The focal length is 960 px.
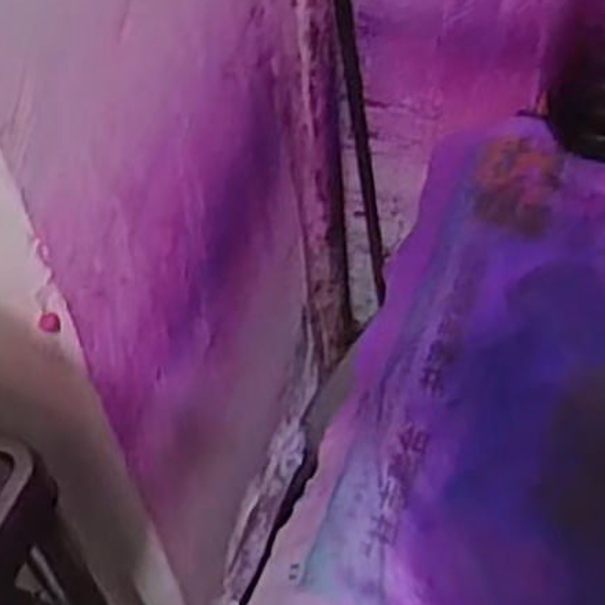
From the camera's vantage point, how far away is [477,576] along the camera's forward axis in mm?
486

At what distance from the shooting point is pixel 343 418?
0.545 meters

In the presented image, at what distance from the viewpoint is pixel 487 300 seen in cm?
56.1

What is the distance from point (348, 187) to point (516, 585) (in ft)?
1.464

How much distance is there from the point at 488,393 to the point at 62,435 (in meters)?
0.233

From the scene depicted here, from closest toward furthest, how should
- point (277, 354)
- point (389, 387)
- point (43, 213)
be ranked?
point (43, 213)
point (389, 387)
point (277, 354)

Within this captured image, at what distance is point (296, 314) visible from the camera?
85.7cm

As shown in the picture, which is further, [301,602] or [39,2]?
[301,602]

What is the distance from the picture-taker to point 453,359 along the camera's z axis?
0.542 metres

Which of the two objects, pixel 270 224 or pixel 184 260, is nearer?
pixel 184 260

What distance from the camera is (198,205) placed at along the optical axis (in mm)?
548

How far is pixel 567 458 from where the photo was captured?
52.6 centimetres

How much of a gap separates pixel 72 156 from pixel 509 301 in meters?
0.273

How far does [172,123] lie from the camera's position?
1.611ft

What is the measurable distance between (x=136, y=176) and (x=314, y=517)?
0.195m

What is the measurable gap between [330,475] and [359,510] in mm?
30

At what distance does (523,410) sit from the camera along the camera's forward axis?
53.7cm

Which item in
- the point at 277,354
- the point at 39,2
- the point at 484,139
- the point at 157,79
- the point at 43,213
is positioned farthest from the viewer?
the point at 277,354

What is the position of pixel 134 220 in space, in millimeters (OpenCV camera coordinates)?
(-83, -40, 476)

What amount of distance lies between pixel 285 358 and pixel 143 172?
1.357ft

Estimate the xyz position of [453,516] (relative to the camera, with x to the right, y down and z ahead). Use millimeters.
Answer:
(77, 109, 497)

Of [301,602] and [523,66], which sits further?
[523,66]

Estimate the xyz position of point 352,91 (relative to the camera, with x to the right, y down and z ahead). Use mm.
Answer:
(40, -167, 752)
